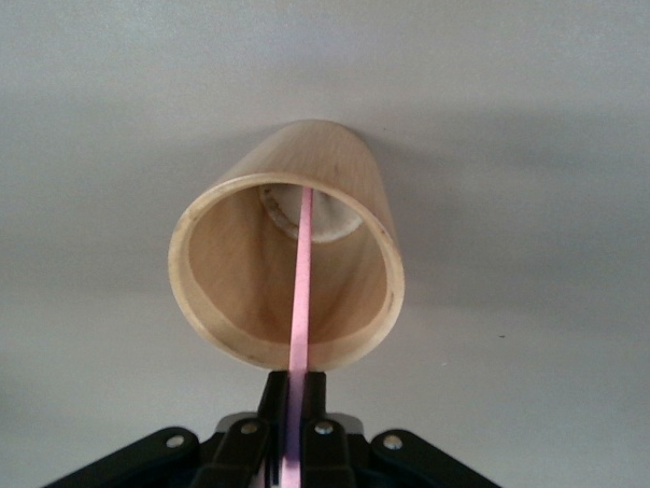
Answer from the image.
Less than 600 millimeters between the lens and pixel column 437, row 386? yes
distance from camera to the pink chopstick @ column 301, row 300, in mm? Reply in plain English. 158 millimeters from the camera.
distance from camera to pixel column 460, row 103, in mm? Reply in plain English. The depth is 240 millimeters.
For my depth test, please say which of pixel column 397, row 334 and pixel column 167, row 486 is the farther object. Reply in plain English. Pixel column 397, row 334 is farther.
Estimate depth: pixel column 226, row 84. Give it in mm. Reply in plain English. About 244 millimeters from the camera.
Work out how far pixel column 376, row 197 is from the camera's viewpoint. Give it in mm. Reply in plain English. 165 millimeters or so.
